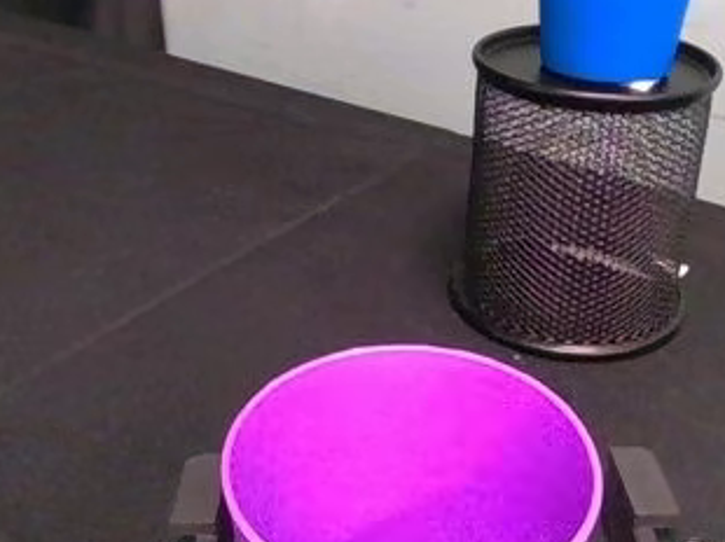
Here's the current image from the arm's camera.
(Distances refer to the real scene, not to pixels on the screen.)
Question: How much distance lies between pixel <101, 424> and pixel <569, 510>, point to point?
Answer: 0.175 m

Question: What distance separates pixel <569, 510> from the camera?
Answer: 0.160 m

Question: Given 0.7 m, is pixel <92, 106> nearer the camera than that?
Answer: yes

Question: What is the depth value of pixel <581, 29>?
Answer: 0.292 m

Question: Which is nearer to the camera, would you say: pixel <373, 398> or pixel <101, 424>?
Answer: pixel <373, 398>

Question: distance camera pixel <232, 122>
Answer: 0.526 m

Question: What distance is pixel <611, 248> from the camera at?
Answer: 0.309 m

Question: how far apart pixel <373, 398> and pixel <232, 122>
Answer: 0.364 m

